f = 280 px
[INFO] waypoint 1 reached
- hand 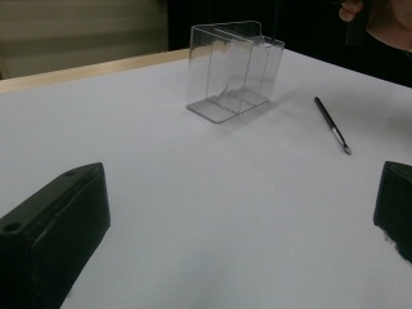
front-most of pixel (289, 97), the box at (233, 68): the box at (233, 68)
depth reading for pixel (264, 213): 231 millimetres
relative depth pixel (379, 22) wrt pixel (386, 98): -140 millimetres
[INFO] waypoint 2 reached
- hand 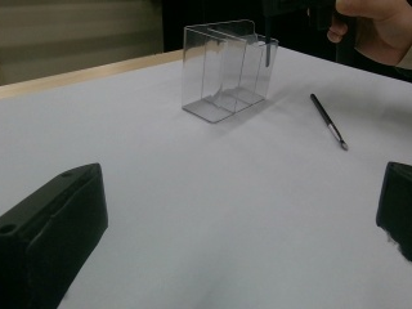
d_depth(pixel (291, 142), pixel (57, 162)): 68 millimetres
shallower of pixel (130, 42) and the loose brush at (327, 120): the loose brush at (327, 120)
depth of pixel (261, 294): 173 millimetres
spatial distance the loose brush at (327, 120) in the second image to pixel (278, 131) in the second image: 80 millimetres
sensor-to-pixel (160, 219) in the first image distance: 212 millimetres
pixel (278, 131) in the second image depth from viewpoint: 343 millimetres
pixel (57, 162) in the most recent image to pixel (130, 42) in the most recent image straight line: 1669 millimetres
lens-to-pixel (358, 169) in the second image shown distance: 295 millimetres
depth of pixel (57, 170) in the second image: 248 millimetres
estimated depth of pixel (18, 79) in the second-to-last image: 419 millimetres
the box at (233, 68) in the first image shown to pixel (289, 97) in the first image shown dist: 163 millimetres
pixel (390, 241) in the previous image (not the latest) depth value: 221 millimetres
